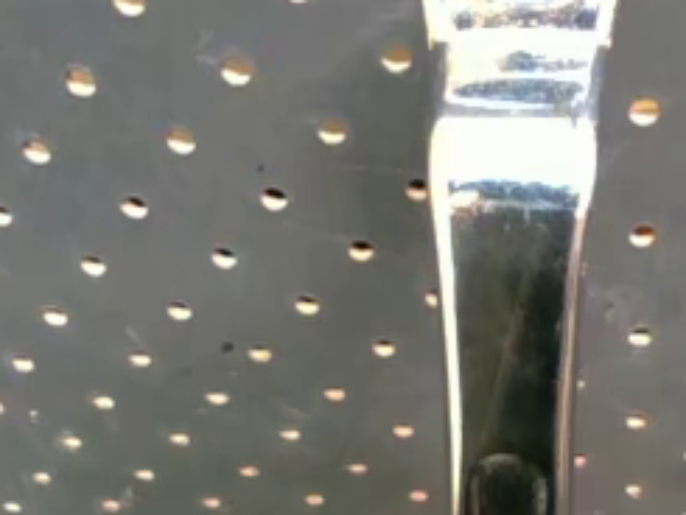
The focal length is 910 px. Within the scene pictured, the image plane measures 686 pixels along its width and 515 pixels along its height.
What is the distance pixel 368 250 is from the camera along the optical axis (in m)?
0.17

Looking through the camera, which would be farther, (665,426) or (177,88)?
(665,426)

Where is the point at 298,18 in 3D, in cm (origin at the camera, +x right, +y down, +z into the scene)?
(-0.6, -3.7, 14.2)

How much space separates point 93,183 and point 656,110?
99 millimetres

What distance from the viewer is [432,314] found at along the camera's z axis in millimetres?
178

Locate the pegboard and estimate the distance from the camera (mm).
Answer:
[32,180], 171 mm

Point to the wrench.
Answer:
[511, 292]

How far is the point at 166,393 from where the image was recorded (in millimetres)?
206

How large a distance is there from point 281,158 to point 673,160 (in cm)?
6.7

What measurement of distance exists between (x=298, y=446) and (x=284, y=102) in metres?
0.09

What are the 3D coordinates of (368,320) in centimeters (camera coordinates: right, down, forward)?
(0.6, 1.3, 18.2)

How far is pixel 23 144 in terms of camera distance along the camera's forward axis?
16.6cm

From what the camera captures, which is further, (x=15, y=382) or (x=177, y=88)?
(x=15, y=382)

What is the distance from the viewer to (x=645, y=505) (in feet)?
0.69

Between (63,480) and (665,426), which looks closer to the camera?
(665,426)

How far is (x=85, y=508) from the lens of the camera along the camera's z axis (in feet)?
0.79

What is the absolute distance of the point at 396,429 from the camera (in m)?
0.20

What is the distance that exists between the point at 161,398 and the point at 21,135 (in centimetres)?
6.9

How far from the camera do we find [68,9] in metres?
0.15
